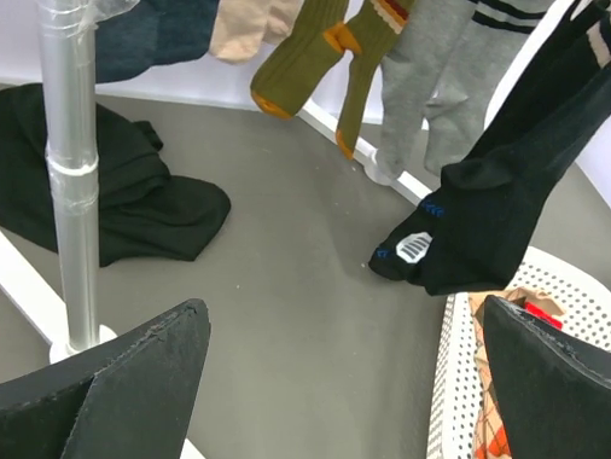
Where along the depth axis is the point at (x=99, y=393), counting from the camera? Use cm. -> 8.8 centimeters.
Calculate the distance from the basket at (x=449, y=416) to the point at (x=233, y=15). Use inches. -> 18.4 inches.
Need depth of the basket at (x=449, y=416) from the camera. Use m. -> 0.467 meters.
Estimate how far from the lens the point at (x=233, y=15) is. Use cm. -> 49.5 centimeters.
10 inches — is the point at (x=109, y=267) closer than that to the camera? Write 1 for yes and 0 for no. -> 0
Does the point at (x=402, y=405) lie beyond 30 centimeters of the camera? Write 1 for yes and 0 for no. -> 1
